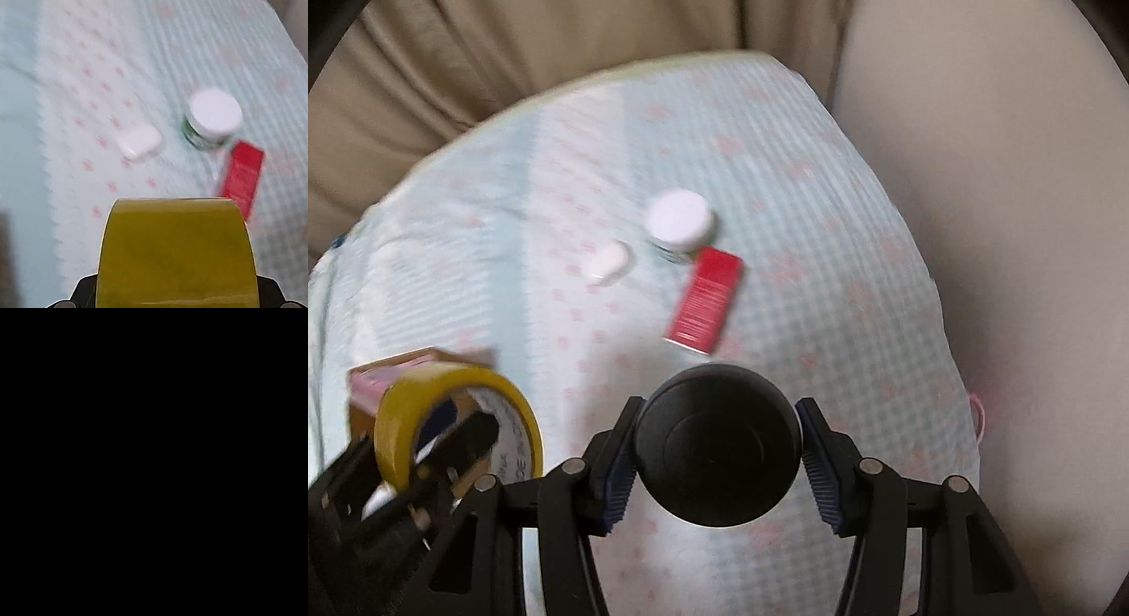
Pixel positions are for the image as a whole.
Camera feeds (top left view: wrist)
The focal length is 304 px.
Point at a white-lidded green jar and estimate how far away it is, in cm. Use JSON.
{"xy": [212, 119], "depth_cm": 35.3}
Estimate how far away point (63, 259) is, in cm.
29.9
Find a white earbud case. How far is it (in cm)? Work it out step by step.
Location: (142, 141)
Edge pixels: (121, 151), (160, 132)
Size in the image = √((160 - 121)² + (151 - 132)²) = 43 px
True size ≈ 5.5 cm
Distance = focal length × true size / size in the image = 304 × 5.5 / 43 = 38.9 cm
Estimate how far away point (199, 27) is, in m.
0.49
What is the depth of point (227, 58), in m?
0.47
